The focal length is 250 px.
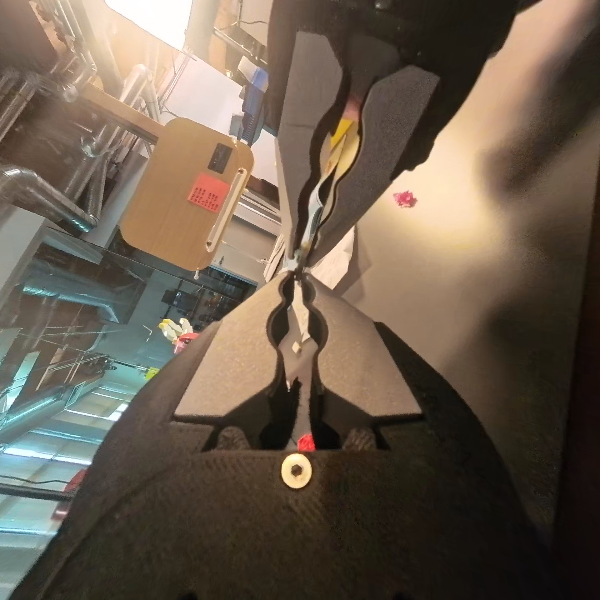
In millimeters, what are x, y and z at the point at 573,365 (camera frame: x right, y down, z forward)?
(88, 21, 81)

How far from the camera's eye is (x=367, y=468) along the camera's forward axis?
2.00 inches

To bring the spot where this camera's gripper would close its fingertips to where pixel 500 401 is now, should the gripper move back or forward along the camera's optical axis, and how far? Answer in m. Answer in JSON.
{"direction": "back", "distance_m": 0.057}

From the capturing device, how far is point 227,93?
4.916 m

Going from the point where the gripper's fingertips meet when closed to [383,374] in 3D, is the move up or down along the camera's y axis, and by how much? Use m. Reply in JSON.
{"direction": "down", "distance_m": 0.037}

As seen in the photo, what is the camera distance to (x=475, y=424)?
62mm

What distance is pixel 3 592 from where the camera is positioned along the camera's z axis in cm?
197.0

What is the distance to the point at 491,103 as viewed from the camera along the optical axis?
16.4 centimetres

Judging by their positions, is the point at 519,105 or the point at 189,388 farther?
the point at 519,105

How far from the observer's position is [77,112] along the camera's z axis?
8.957 feet

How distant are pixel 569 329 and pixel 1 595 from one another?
150.52 inches

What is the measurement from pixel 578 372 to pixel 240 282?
493.4cm

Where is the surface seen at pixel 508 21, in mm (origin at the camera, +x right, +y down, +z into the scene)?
(78, -104, 94)

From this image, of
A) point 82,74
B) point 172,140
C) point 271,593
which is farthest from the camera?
point 82,74

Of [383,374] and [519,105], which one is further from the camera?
[519,105]

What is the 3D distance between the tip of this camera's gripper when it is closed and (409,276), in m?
0.075

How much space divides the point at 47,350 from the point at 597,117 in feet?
18.770

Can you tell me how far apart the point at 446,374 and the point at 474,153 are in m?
0.141

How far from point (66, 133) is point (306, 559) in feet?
13.165

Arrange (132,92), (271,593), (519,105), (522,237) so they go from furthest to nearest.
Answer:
(132,92) → (519,105) → (522,237) → (271,593)

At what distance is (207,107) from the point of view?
4789mm

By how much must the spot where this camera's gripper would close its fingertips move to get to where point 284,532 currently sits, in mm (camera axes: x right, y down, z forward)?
(-3, 54, -110)

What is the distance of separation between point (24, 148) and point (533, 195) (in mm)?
4145

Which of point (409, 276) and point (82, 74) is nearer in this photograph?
point (409, 276)

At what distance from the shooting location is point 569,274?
0.301ft

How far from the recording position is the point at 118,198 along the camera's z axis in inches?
142.93

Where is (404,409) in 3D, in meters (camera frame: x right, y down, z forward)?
(0.027, 0.029, 0.066)
